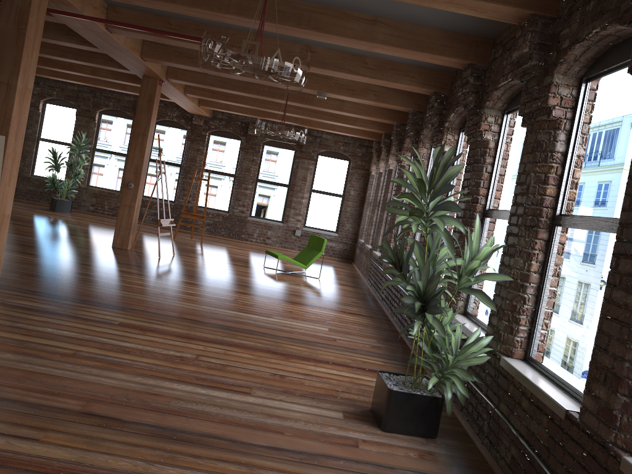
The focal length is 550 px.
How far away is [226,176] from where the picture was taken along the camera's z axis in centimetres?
1470

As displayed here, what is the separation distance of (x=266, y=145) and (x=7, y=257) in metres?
8.29

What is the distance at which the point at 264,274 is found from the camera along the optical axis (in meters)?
9.91

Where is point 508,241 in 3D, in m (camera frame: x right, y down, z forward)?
(1.45, 0.22, 4.13)

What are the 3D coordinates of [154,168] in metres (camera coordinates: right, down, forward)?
(-4.33, -1.17, 14.66)

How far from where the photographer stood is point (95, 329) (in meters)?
4.95

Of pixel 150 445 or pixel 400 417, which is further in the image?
pixel 400 417

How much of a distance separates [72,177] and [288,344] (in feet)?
36.1

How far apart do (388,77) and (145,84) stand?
4866mm

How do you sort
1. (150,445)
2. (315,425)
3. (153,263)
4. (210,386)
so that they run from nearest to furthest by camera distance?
(150,445), (315,425), (210,386), (153,263)

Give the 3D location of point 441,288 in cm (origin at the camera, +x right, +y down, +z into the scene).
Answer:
(89, 54, 387)

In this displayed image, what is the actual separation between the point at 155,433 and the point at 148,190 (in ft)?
39.8

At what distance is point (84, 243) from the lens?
957cm

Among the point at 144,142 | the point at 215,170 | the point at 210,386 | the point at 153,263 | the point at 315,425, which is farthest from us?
the point at 215,170

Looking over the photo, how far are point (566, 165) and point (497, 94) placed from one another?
1503mm

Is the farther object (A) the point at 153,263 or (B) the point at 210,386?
(A) the point at 153,263

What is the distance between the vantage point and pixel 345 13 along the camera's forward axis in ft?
17.4

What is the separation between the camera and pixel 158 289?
7076mm

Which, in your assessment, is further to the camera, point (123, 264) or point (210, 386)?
point (123, 264)

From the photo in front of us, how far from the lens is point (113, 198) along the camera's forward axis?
14.5 m

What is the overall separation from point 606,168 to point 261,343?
11.6 feet

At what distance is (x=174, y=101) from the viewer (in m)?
12.4

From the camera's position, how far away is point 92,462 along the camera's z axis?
2.80m
